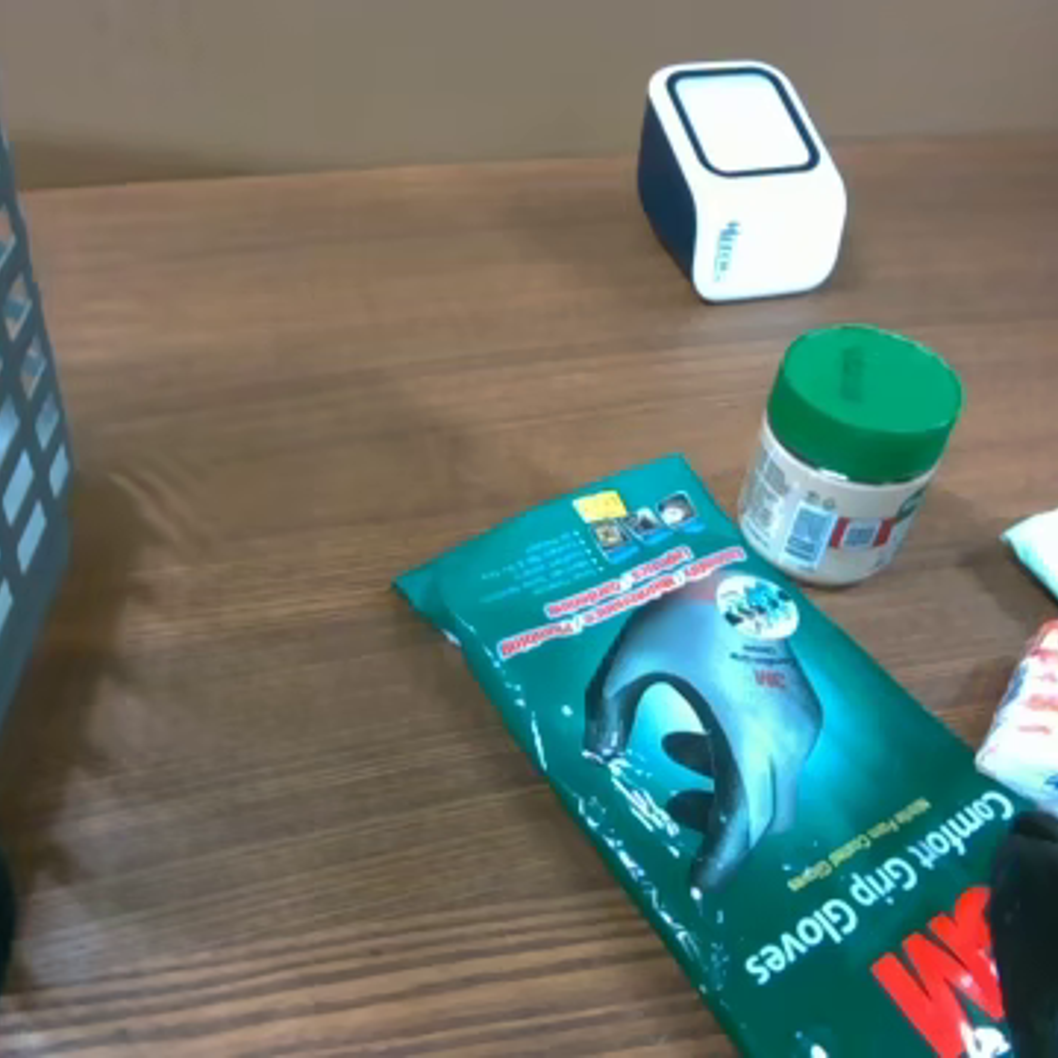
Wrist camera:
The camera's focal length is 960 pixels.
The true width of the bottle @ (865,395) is 2.5in.
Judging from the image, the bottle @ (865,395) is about 4.0in long.
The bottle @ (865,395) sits 13.5in from the camera.
